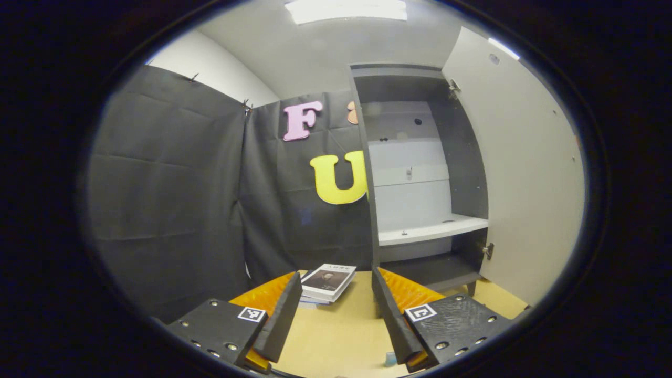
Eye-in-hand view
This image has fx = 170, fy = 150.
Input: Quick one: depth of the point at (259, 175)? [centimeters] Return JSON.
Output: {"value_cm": 102.0}
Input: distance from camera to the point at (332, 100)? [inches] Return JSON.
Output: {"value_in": 42.6}
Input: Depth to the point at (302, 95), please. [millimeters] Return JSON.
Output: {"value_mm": 1115}
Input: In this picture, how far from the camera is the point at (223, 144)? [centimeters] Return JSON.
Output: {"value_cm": 90.4}
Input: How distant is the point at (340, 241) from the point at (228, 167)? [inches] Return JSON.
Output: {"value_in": 35.5}
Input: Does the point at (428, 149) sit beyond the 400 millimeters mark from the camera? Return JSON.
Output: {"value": true}
